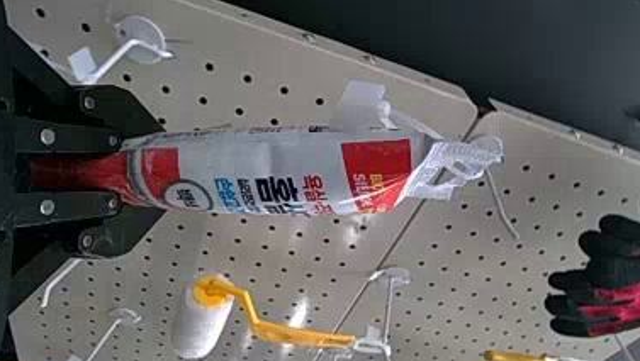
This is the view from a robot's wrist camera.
Pixel (55, 355) is at a depth of twenty inches.
The Euclidean distance from pixel (55, 355) to pixel (418, 48) measures twenty-four inches.
Pixel (588, 5) sits eleven inches from the camera.
From where the picture was taken, pixel (252, 316) is about twelve inches away.
Ranking pixel (488, 27) and pixel (296, 348) by depth, the farther comes out as pixel (296, 348).
